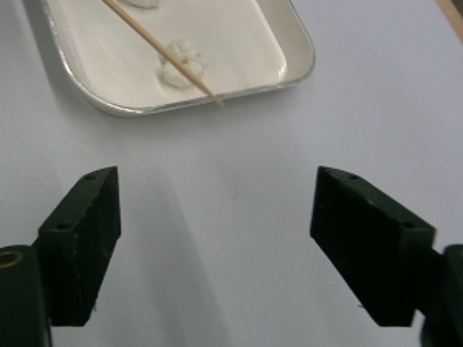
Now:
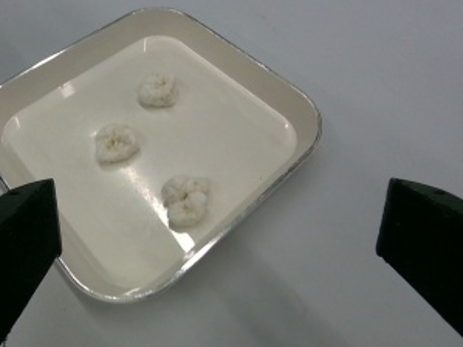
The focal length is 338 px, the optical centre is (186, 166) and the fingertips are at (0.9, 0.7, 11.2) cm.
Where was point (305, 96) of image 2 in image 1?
[309, 40]
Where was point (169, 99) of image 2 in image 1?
out of view
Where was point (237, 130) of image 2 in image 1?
[243, 40]
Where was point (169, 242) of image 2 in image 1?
[153, 89]
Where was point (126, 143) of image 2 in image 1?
out of view
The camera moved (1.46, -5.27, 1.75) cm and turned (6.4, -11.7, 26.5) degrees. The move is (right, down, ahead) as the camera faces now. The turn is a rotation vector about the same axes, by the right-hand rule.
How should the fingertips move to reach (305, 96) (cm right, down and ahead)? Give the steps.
Match in image 1: (309, 40)
Lens distortion: small
Without the rotation = (309, 40) rotated by (-6.4, 11.7, -26.5) degrees = (318, 14)
Disparity in y = 14 - 96 = -82 px
Pixels from centre = 14 - 166 = -152 px
Depth = (focal length * move down - pixels from centre * move ahead) / disparity = (338 * (-5.27) - (-152) * 1.75) / (-82) = (-1781.26 - (-266)) / (-82) = -1515.26 / (-82) = 18.5 cm
Right of the camera = (x - centre x) * depth / focal length = (305 - 186) * 18.5 / 338 = 6.5 cm
Down from the camera = (y - centre y) * depth / focal length = (96 - 166) * 18.5 / 338 = -3.8 cm
From the fingertips = (right, down, depth) - fingertips = (6.5, -3.8, 18.5) - (0.9, 0.7, 11.2) = (5.6, -4.5, 7.3) cm
Would the fingertips close on that exact spot? no
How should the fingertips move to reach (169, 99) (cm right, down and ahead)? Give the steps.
Match in image 1: out of view, so can't triangulate
Depth by eye ≈ 19.7 cm
Right of the camera = (x - centre x) * depth / focal length = (169 - 186) * 19.7 / 338 = -1.0 cm
Down from the camera = (y - centre y) * depth / focal length = (99 - 166) * 19.7 / 338 = -3.9 cm
From the fingertips = (right, down, depth) - fingertips = (-1.0, -3.9, 19.7) - (0.9, 0.7, 11.2) = (-1.9, -4.6, 8.5) cm
Would the fingertips close on that exact spot? no
